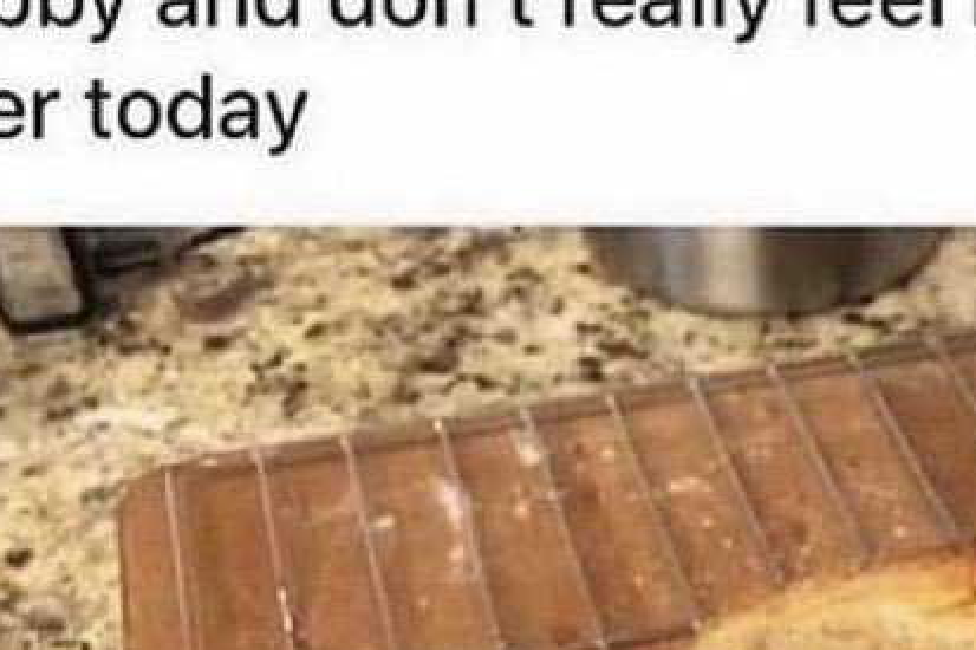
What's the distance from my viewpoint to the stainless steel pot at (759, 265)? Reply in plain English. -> The depth at the stainless steel pot at (759, 265) is 118.7 cm.
